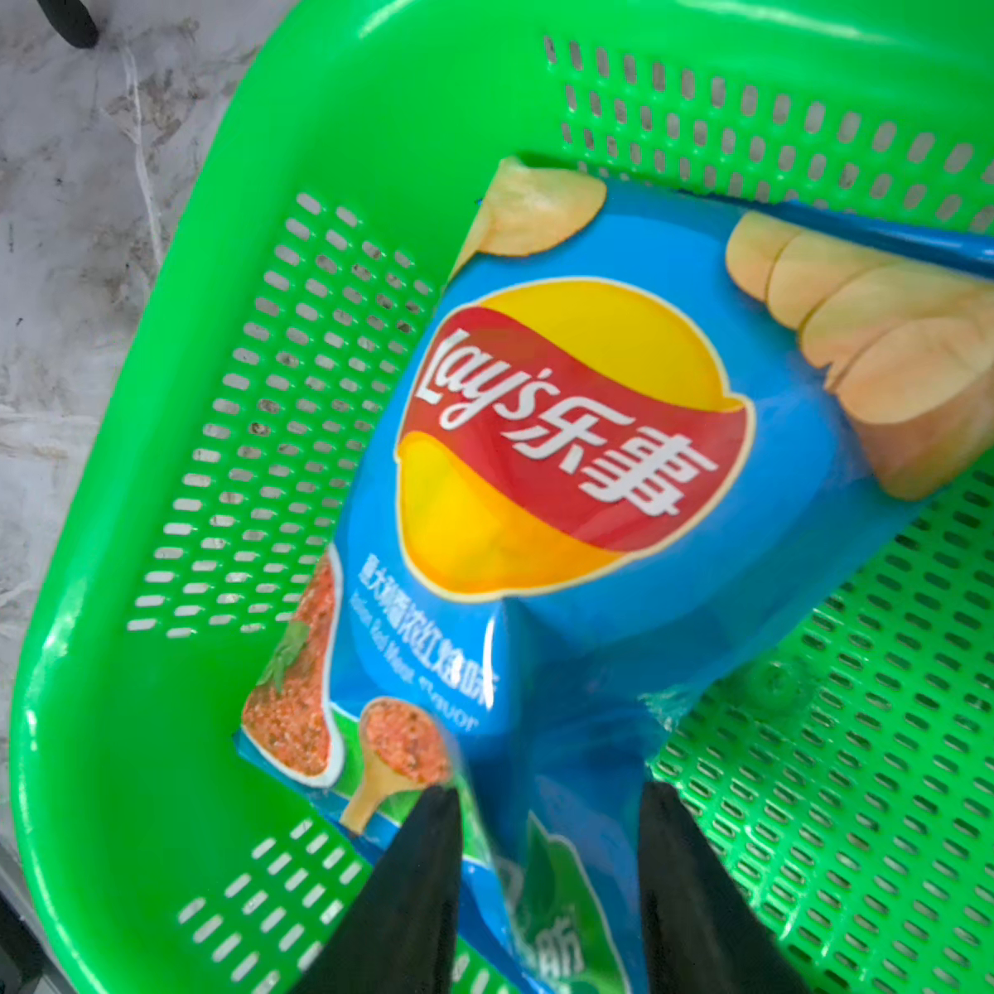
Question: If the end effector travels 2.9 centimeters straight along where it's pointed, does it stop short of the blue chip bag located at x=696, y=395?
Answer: Yep

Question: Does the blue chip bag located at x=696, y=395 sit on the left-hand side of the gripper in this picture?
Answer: Nope

